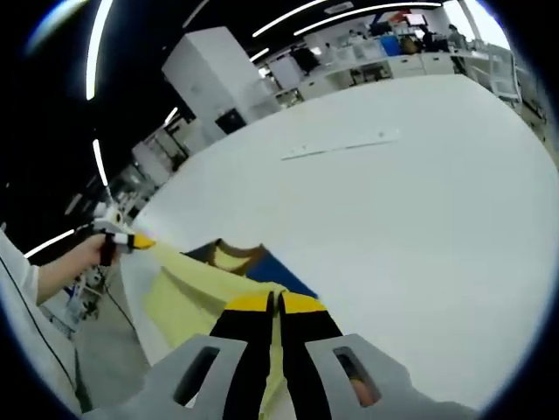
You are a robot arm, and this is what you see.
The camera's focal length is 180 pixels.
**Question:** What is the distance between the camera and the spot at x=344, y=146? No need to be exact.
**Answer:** About 14 in.

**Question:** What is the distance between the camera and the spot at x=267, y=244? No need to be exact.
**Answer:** About 11 in.

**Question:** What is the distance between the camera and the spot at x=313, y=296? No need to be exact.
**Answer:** About 7 in.

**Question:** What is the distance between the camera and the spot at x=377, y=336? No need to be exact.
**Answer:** About 5 in.

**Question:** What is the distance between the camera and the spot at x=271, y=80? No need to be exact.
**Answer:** About 86 in.

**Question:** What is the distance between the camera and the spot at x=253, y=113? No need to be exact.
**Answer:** About 105 in.

